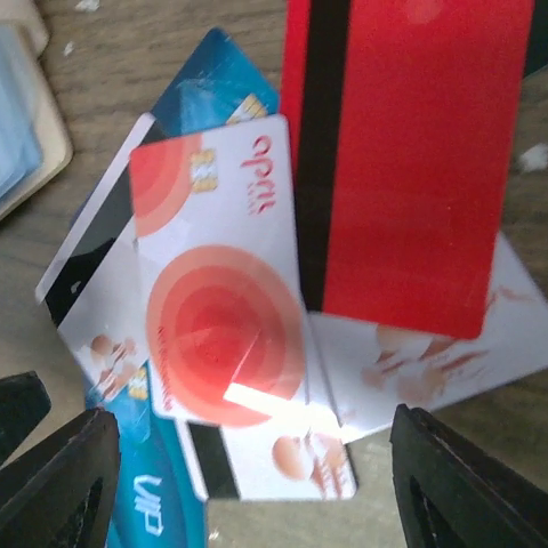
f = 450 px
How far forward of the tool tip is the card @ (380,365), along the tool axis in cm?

1.9 centimeters.

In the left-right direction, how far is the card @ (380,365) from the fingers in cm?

Right by 3.1 centimeters.

